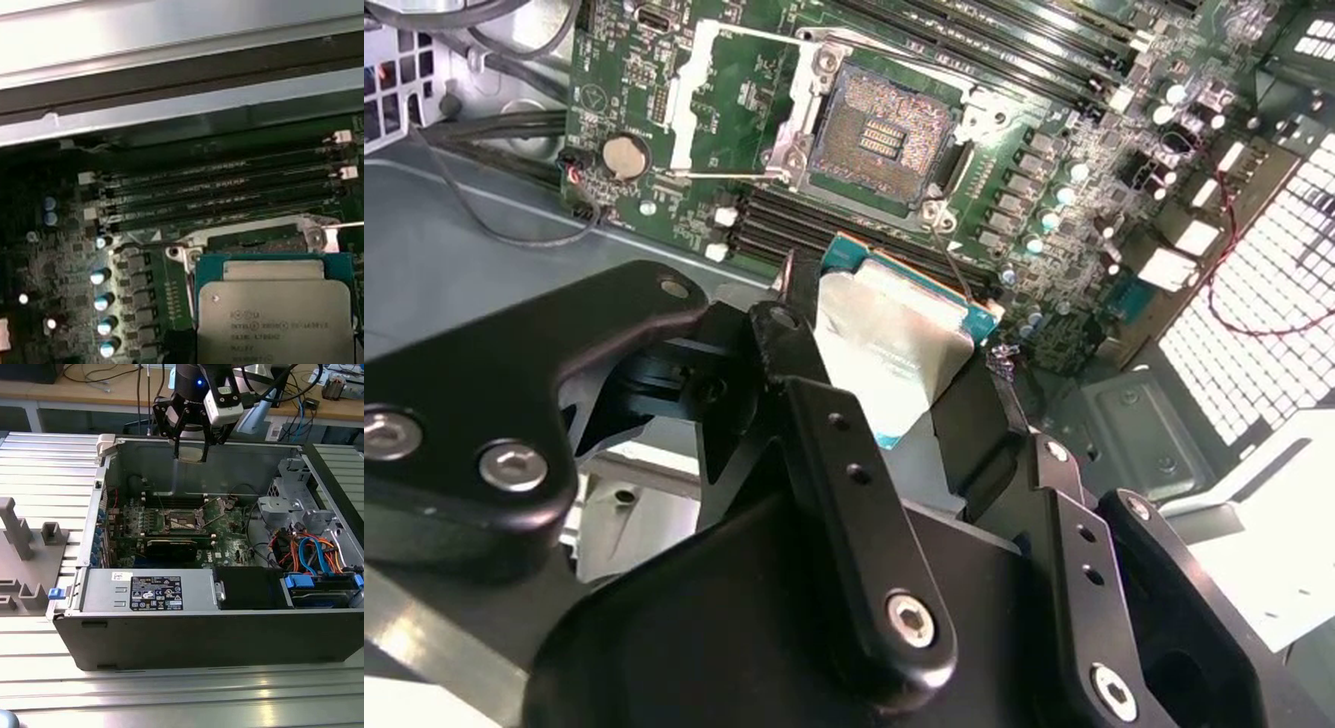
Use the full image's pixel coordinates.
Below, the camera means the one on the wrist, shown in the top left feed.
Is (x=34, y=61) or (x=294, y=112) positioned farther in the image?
(x=34, y=61)

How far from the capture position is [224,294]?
0.498ft

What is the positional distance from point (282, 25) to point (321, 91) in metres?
0.162

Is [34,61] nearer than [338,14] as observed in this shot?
No

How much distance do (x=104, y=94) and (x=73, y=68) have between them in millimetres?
168

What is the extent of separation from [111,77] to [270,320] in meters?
0.091

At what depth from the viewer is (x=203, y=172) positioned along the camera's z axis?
32.4 cm

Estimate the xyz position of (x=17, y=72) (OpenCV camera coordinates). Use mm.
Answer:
(-100, -67, 341)

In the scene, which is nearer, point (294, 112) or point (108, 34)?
point (294, 112)

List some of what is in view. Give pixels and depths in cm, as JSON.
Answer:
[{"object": "cpu", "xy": [273, 342], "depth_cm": 14.9}]

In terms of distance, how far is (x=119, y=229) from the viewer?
1.075ft

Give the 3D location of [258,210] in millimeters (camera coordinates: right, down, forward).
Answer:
(45, 16, 319)

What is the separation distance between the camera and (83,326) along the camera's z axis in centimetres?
33.3

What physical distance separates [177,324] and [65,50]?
177 millimetres

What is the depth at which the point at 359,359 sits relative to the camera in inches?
5.51

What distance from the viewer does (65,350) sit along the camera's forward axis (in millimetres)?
334

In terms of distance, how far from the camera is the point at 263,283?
152mm

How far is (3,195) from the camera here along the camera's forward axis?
13.40 inches
